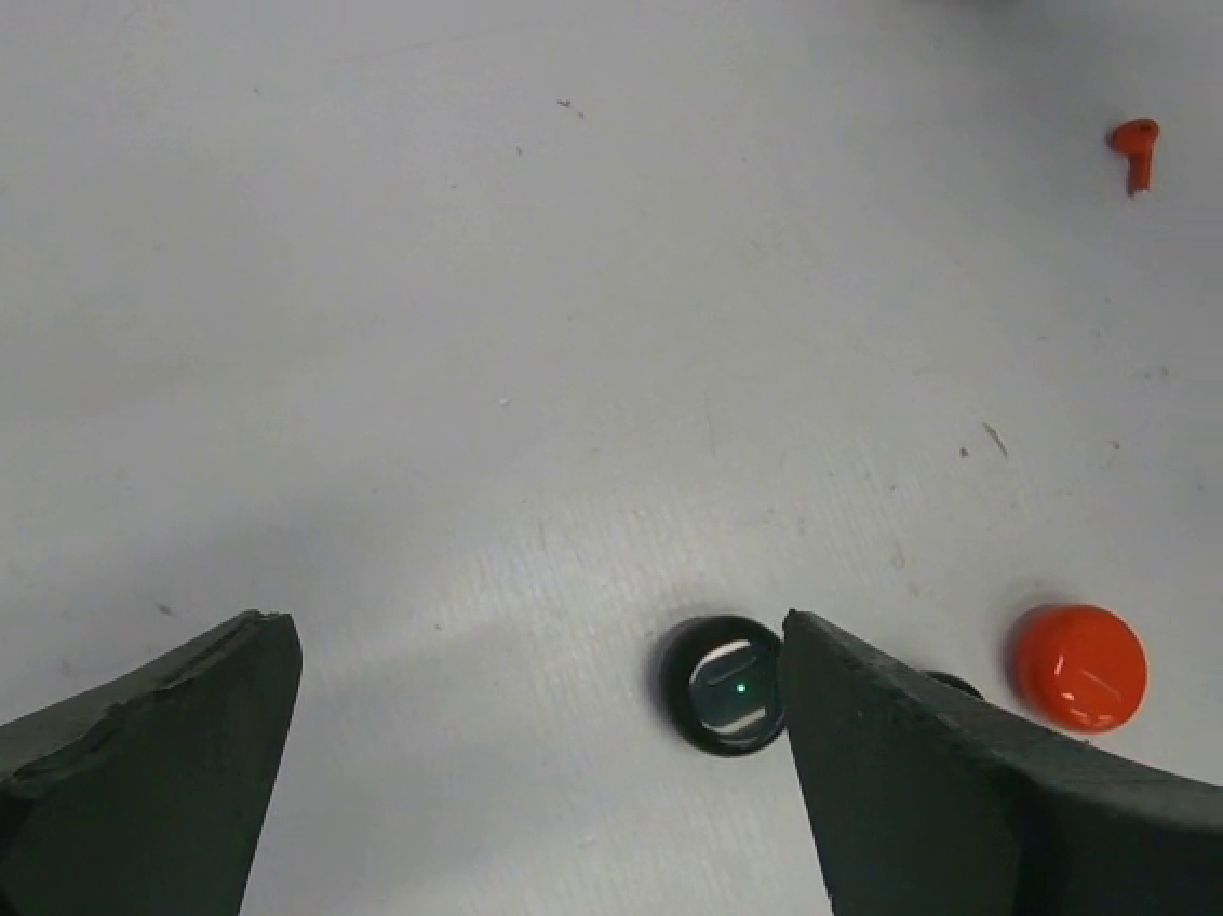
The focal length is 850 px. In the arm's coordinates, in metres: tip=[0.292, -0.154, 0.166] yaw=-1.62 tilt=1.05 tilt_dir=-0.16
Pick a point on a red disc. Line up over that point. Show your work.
Red disc: pixel (1081, 659)
Spot straight below the gripper: (454, 645)
Offset right in the picture ≈ 0.231 m
Offset up in the picture ≈ -0.004 m
Picture right, in the arm's axes = (cos(yaw), sin(yaw)) = (cos(-1.62), sin(-1.62)) = (-0.049, -0.999)
Picture up, in the arm's axes = (-sin(yaw), cos(yaw)) = (0.999, -0.049)
Move = offset right × picture right + offset up × picture up = 0.231 × (-0.049, -0.999) + (-0.004) × (0.999, -0.049) = (-0.015, -0.231) m
Target = tip + move = (0.292, -0.154) + (-0.015, -0.231) = (0.277, -0.385) m
Distance to move = √((-0.015)² + (-0.231)²) = 0.231 m
Already lined up (within 0.02 m)? 0.231 ≥ 0.02, so no
